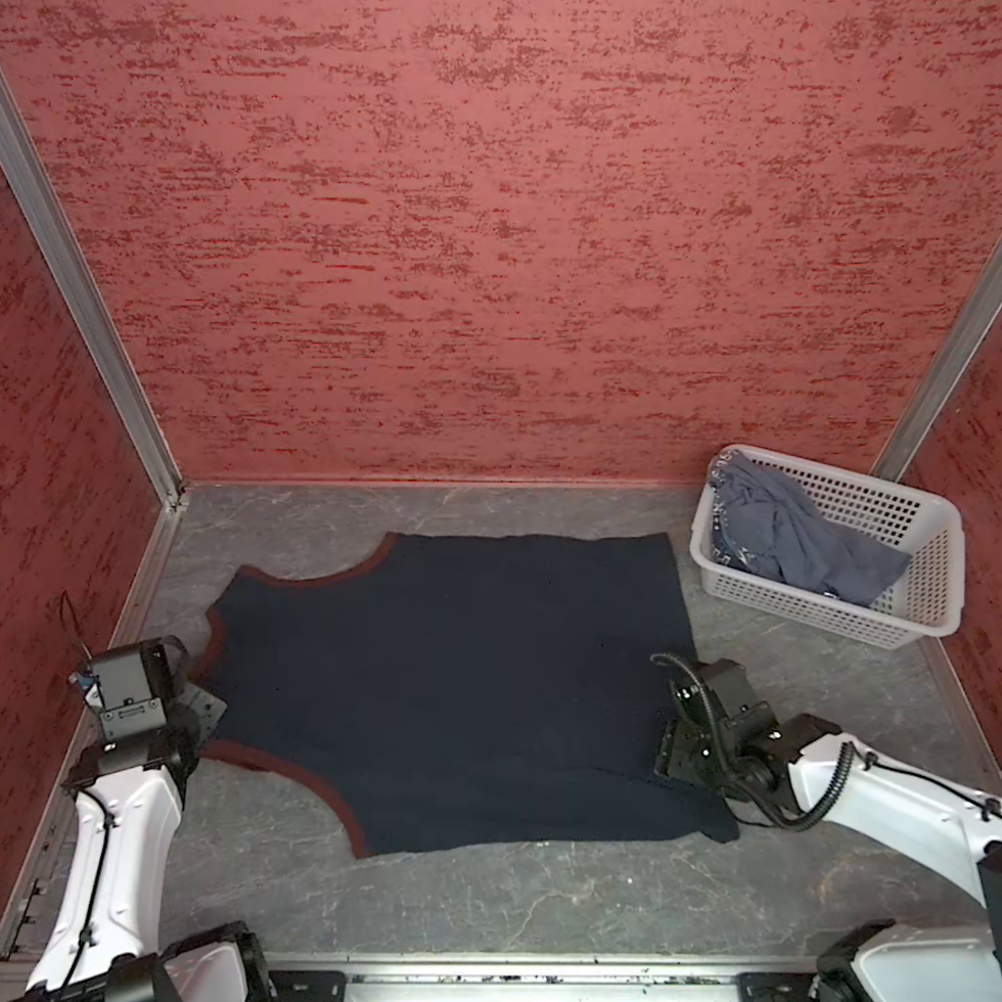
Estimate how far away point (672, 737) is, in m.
0.826
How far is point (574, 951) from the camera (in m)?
0.795
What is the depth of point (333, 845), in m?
0.863
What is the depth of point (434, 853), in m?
0.866
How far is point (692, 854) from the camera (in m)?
0.865
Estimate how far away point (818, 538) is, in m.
1.087
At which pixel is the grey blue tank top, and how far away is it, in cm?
(762, 521), 103.7 cm
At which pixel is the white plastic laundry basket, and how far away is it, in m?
(831, 548), 1.093 m
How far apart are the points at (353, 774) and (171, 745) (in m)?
0.315
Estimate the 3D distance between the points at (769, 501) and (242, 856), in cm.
83.6
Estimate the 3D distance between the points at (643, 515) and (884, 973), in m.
0.727
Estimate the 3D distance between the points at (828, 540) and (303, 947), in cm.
88.6
